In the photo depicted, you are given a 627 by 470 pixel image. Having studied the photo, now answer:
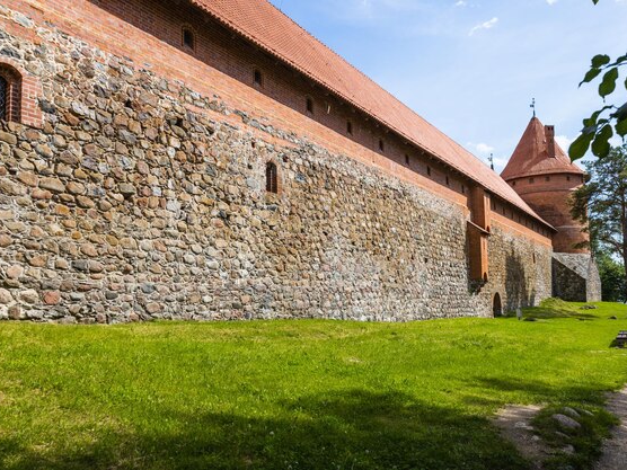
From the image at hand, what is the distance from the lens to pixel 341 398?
220 inches

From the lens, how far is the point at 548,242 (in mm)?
37538

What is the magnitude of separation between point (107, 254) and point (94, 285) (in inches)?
22.3

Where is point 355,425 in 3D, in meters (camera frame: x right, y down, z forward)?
(0.40, 1.80, 4.69)

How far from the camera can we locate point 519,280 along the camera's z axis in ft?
96.5

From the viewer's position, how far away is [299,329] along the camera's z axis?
10302 mm

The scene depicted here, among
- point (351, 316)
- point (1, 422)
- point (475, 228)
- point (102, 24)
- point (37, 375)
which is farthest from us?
point (475, 228)

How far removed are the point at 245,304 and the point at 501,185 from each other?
2545 cm

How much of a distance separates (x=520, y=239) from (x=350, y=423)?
28673 millimetres

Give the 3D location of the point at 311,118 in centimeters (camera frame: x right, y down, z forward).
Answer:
(-4, -317, 1356)

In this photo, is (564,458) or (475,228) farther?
(475,228)

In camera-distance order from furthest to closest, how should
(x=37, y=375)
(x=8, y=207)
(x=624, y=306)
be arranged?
(x=624, y=306) → (x=8, y=207) → (x=37, y=375)

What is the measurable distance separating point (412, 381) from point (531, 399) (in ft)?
5.02

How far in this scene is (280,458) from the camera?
377cm

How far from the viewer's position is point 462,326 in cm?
1555

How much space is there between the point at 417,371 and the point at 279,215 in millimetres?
5643

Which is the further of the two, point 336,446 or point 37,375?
point 37,375

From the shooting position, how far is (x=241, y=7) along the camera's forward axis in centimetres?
1315

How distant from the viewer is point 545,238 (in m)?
36.6

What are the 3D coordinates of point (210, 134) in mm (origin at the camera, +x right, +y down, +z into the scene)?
(-2151, -2094, 10414)

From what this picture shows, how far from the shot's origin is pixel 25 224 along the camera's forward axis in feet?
24.2

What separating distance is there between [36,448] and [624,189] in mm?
31693

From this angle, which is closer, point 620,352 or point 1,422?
point 1,422
